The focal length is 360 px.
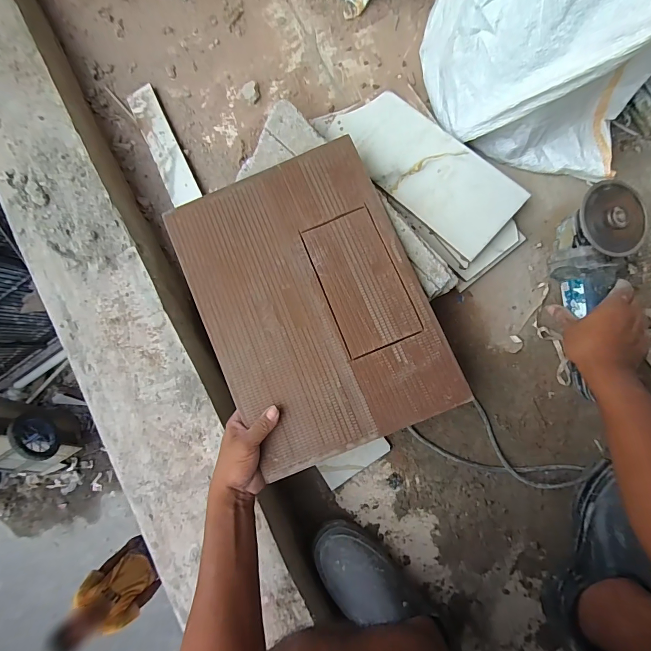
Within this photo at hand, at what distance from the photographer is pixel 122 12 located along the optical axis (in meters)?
0.669

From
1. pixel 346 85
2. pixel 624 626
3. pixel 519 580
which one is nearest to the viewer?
pixel 624 626

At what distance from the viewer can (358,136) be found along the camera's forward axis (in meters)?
0.551

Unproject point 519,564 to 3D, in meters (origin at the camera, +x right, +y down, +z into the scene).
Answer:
(0.292, 0.360, 0.535)

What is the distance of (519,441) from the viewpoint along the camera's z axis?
53.9 cm

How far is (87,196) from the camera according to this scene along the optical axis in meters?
0.550

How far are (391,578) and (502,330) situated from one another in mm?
397

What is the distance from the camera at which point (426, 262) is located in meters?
0.488

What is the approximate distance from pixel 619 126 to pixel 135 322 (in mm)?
787

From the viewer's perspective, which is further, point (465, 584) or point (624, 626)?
point (465, 584)

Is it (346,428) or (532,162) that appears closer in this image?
(346,428)

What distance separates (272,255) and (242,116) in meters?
0.313

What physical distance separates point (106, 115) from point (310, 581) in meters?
0.855

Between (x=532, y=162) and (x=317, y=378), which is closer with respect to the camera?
(x=317, y=378)

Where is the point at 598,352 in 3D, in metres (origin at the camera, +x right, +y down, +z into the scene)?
(0.323, 0.032, 0.421)

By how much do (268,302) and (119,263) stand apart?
0.829ft

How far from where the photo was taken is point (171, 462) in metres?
0.518

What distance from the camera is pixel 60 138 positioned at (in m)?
0.567

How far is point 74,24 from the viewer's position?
0.680 meters

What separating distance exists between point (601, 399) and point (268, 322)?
40.5 centimetres

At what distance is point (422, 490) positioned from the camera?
0.557m

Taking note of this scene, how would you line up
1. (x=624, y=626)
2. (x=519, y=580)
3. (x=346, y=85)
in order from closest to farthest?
(x=624, y=626)
(x=519, y=580)
(x=346, y=85)

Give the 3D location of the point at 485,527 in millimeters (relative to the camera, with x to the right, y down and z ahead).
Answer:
(243, 307, 542)
